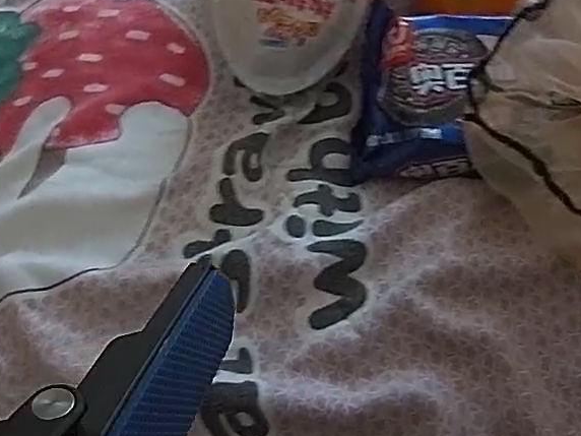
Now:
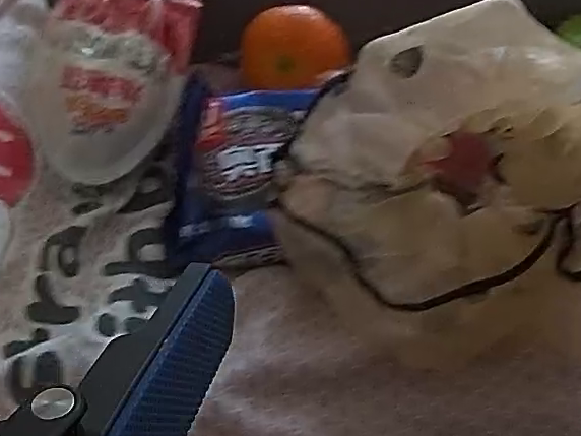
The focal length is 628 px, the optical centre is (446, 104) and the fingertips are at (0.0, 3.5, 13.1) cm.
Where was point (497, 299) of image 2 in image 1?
out of view
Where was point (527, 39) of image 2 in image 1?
out of view
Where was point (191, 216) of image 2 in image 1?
[377, 128]
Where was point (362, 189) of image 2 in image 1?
[554, 106]
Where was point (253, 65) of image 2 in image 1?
out of view
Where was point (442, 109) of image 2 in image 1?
out of view
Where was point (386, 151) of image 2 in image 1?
[573, 75]
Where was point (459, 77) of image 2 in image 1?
out of view
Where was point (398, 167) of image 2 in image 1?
out of view
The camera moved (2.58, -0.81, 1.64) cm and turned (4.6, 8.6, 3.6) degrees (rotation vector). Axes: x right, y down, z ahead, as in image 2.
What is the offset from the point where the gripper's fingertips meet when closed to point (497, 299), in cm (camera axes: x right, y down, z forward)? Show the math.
In image 1: out of view, so can't triangulate
Depth by eye ~ 14.4 cm
Right of the camera = (x - centre x) * depth / focal length = (497 - 446) * 14.4 / 628 = 1.2 cm
Down from the camera = (y - centre y) * depth / focal length = (299 - 104) * 14.4 / 628 = 4.5 cm
Offset = (right, down, depth) - fingertips = (1.2, 4.5, 14.4) - (0.0, 3.5, 13.1) = (1.2, 1.0, 1.3) cm
Between the fingers? maybe
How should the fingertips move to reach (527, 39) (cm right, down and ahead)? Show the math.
In image 1: out of view, so can't triangulate
Depth by eye ~ 14.2 cm
Right of the camera = (x - centre x) * depth / focal length = (527 - 446) * 14.2 / 628 = 1.8 cm
Down from the camera = (y - centre y) * depth / focal length = (39 - 104) * 14.2 / 628 = -1.5 cm
Offset = (right, down, depth) - fingertips = (1.8, -1.5, 14.2) - (0.0, 3.5, 13.1) = (1.8, -5.0, 1.1) cm
Between the fingers? no
